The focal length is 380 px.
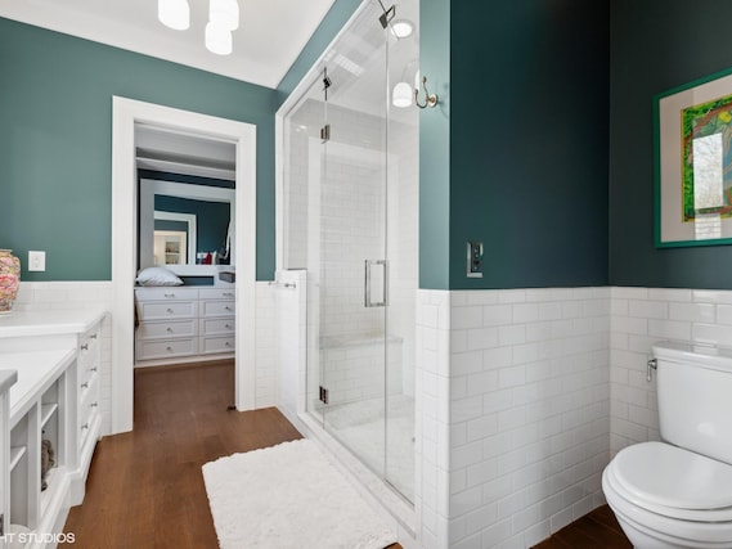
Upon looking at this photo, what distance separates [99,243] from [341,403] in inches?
76.7

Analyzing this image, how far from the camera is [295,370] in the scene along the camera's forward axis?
108 inches

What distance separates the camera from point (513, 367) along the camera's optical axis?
4.84ft

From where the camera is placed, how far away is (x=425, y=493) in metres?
1.41

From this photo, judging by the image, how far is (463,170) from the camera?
1358 millimetres

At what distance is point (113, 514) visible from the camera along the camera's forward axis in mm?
1752

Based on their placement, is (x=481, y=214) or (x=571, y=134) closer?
(x=481, y=214)

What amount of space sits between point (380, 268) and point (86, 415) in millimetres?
1821

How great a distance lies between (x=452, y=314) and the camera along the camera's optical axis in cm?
131

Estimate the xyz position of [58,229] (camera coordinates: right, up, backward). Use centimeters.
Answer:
(-198, 29, -251)

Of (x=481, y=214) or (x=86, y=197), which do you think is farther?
(x=86, y=197)

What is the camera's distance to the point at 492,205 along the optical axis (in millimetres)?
1434

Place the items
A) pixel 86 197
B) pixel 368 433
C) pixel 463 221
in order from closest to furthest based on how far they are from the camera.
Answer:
1. pixel 463 221
2. pixel 368 433
3. pixel 86 197

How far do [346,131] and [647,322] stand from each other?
77.9 inches

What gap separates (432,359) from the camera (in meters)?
1.37

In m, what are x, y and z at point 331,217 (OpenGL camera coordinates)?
(-0.23, 0.38, -2.55)

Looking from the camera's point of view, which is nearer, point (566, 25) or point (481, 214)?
point (481, 214)

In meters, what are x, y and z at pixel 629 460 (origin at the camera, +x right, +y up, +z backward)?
(0.92, -0.65, -1.27)

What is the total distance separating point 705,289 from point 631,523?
1002mm

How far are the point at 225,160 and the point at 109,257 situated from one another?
235cm

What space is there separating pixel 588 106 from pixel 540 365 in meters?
1.26

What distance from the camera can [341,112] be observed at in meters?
2.45

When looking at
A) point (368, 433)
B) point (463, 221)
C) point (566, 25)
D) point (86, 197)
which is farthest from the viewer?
point (86, 197)
